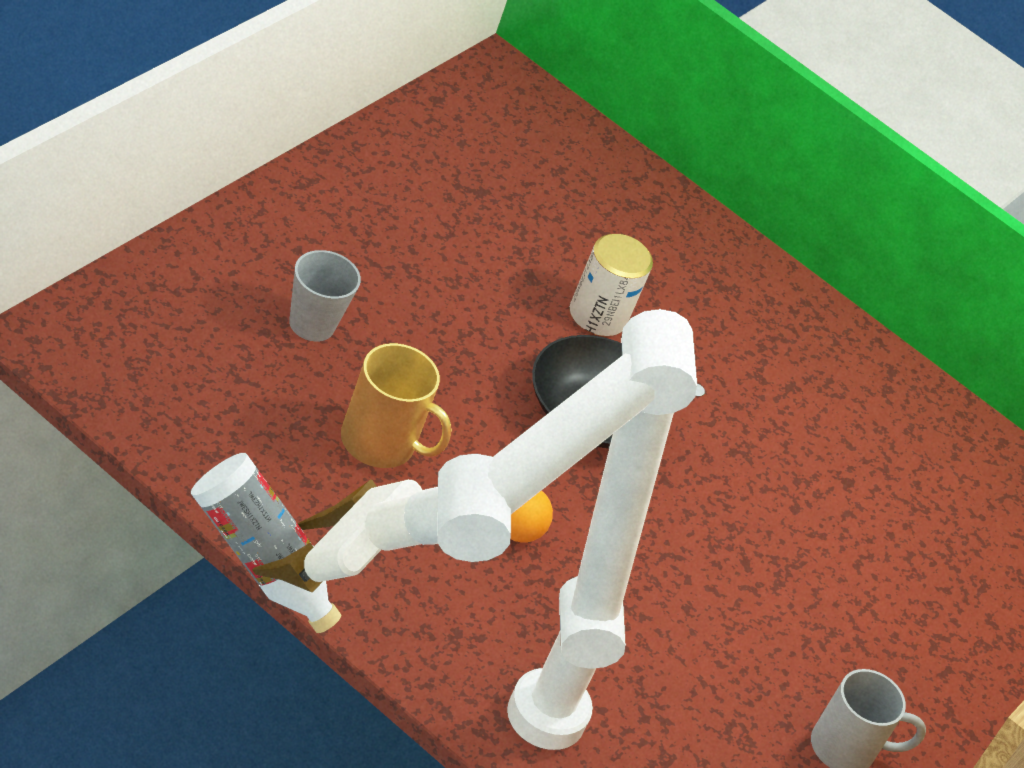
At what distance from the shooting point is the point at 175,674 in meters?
3.71

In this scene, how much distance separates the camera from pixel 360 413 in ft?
9.34

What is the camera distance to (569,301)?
316.0cm

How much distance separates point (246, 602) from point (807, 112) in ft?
3.90

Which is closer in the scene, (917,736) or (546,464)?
(546,464)

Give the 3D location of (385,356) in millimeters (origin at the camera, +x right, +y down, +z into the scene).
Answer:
(-141, -31, 2871)

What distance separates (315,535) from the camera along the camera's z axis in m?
2.79

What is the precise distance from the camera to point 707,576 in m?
2.91

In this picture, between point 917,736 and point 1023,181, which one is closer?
point 917,736

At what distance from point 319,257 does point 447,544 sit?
801 mm

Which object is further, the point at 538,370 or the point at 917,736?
the point at 538,370

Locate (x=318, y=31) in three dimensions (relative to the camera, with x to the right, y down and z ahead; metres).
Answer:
(-0.230, -0.420, 3.064)

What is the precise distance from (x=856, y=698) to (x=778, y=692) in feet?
0.29

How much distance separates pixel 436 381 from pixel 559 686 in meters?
0.40

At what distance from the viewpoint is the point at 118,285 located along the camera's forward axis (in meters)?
2.97

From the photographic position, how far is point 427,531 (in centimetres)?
228.7

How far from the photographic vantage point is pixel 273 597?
249.6 centimetres
